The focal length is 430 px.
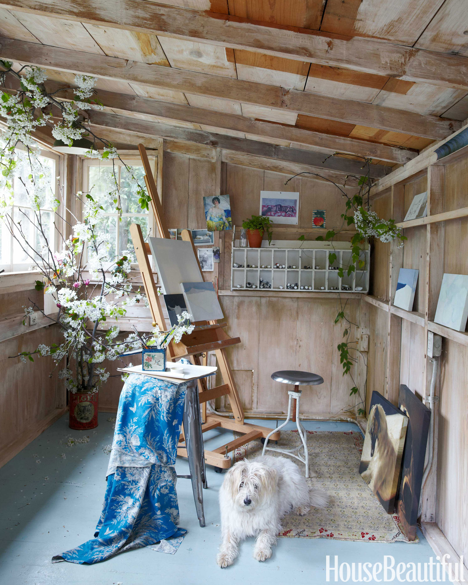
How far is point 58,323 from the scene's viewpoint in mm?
3805

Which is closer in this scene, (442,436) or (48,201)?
(442,436)

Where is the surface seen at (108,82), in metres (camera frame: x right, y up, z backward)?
(-0.83, 1.39, -2.87)

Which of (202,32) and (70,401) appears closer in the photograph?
(202,32)

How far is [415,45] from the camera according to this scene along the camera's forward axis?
1687 millimetres

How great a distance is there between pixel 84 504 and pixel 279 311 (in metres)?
2.24

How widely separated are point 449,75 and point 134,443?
220 centimetres

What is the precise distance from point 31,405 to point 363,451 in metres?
2.61

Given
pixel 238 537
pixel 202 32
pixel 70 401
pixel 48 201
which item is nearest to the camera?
pixel 202 32

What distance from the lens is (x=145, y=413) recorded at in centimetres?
225

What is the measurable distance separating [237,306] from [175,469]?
5.59 feet

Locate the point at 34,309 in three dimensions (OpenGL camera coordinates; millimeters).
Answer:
(-1603, -133, -3480)

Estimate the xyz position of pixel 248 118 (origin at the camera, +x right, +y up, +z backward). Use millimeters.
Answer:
(101, 1216, -3027)

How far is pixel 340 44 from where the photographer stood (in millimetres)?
1709

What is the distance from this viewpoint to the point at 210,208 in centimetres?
392

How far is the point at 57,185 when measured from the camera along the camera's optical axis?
3.86 meters

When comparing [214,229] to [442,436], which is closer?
[442,436]

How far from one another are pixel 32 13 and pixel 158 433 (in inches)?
81.6

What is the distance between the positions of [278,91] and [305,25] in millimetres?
667

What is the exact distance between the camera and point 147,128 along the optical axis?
3629 mm

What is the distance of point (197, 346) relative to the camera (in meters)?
3.00

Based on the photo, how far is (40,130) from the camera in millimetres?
3432

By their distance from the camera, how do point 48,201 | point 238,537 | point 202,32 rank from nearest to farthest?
point 202,32 → point 238,537 → point 48,201
